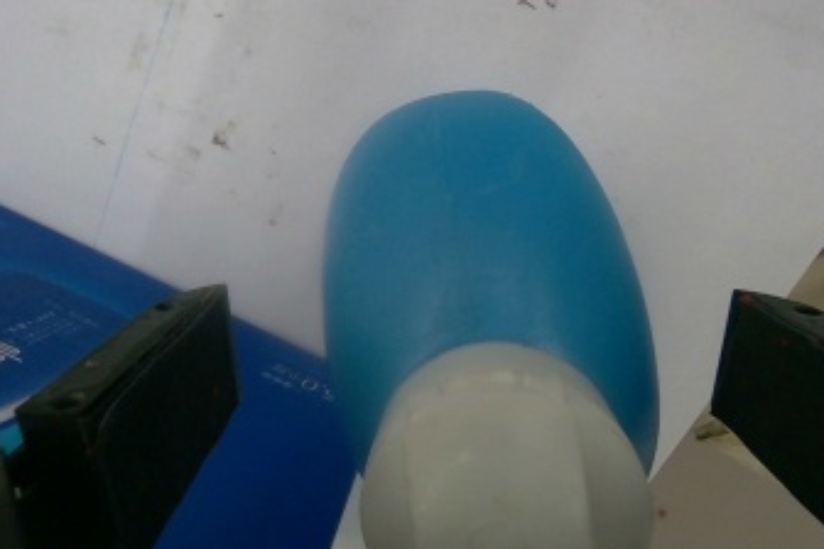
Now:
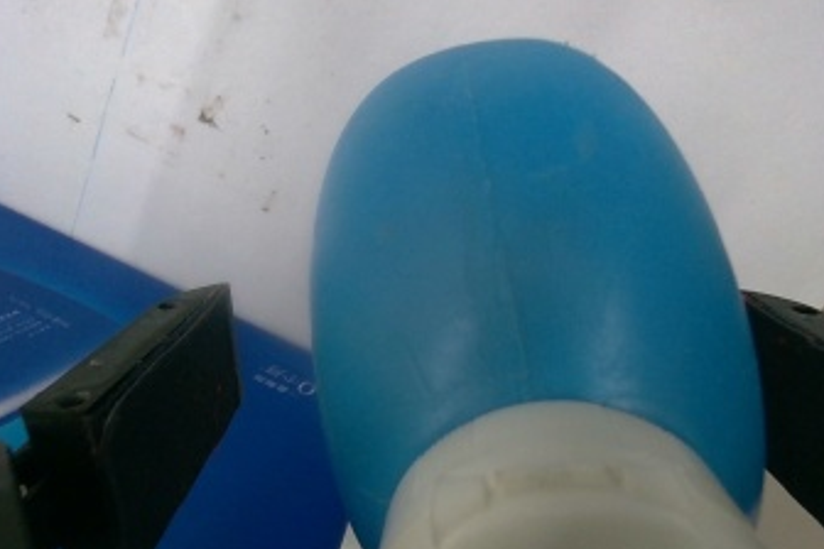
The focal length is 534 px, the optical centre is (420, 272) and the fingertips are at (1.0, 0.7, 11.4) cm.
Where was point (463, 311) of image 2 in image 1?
[432, 286]
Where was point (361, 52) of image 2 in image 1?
[359, 83]
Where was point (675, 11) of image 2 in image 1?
[636, 45]
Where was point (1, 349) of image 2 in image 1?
[42, 344]
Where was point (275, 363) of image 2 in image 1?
[280, 362]
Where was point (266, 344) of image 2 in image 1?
[269, 345]
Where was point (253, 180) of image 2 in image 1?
[261, 196]
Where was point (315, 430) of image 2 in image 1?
[319, 421]
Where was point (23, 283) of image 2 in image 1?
[56, 288]
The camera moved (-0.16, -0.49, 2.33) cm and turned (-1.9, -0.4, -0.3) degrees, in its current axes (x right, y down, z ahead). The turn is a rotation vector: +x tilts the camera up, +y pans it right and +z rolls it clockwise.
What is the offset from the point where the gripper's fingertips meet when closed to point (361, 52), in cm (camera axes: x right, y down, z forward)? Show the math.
Same point in image 1: (359, 83)
Lens distortion: small
Without the rotation = (359, 83) rotated by (1.9, 0.4, 0.3) degrees = (363, 63)
Shift in y = 63 - 52 = 11 px
Pixels from centre = 63 - 272 = -209 px
Depth = (focal length · move down - pixels from centre · move ahead) / shift = (534 · (-0.49) - (-209) · 2.33) / 11 = (-261.66 - (-486.97)) / 11 = 225.31 / 11 = 20.5 cm
Right of the camera = (x - centre x) · depth / focal length = (361 - 420) · 20.5 / 534 = -2.3 cm
Down from the camera = (y - centre y) · depth / focal length = (52 - 272) · 20.5 / 534 = -8.4 cm
Offset = (right, down, depth) - fingertips = (-2.3, -8.4, 20.5) - (1.0, 0.7, 11.4) = (-3.3, -9.1, 9.1) cm
Between the fingers? no
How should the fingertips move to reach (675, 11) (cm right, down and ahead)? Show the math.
Same point in image 1: (636, 45)
Lens distortion: small
Without the rotation = (636, 45) rotated by (1.9, 0.4, 0.3) degrees = (645, 24)
Shift in x = 645 - 675 = -30 px
Pixels from centre = 645 - 420 = 225 px
Depth = (focal length · move right - pixels from centre · move ahead) / shift = (534 · (-0.16) - 225 · 2.33) / (-30) = (-85.44 - 524.25) / (-30) = -609.69 / (-30) = 20.3 cm
Right of the camera ≈ 9.8 cm
Down from the camera ≈ -10.1 cm
Offset = (right, down, depth) - fingertips = (9.8, -10.1, 20.3) - (1.0, 0.7, 11.4) = (8.8, -10.8, 8.9) cm
Between the fingers? no
